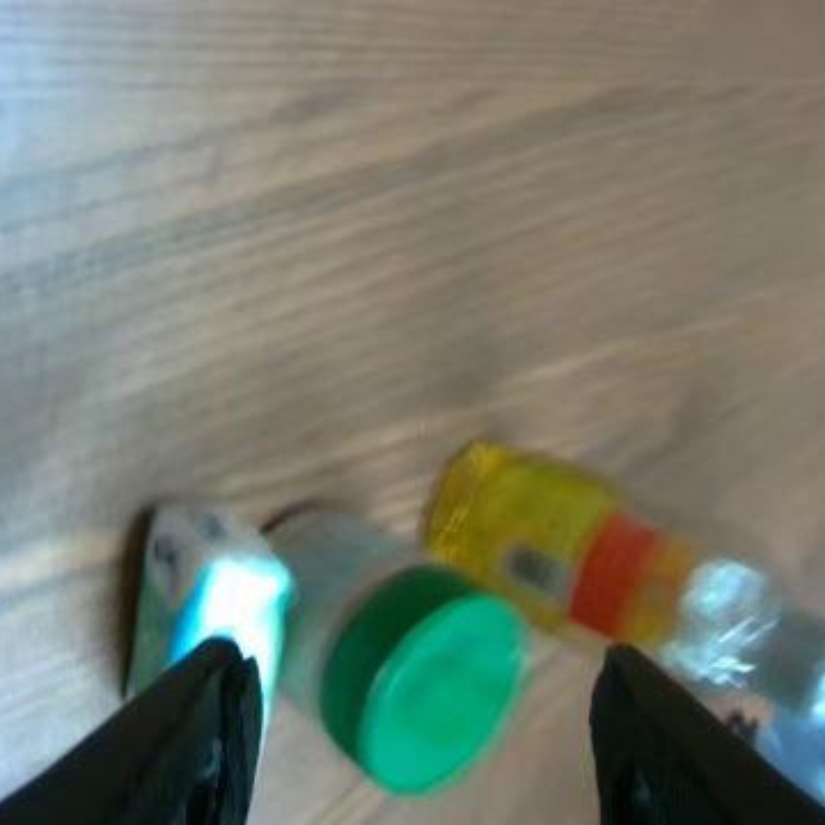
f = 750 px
Question: For the barcode, what's the left/right correction for the gripper in metres?
Answer: 0.046 right

Question: Would the hand remain short of the barcode following a 0.096 m forward move along its axis? Write 1 for yes and 0 for no.
Answer: 1

